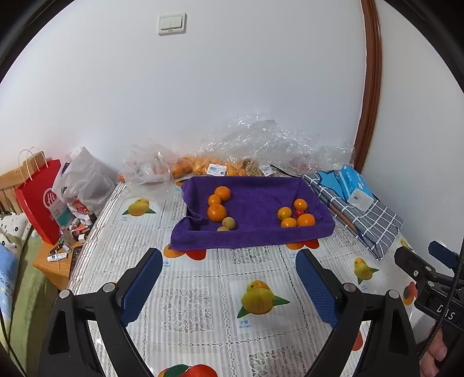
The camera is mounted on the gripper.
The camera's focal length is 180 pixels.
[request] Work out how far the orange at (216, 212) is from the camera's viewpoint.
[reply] Approx. 372mm
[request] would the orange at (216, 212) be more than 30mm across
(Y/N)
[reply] Y
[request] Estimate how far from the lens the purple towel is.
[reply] Approx. 452mm
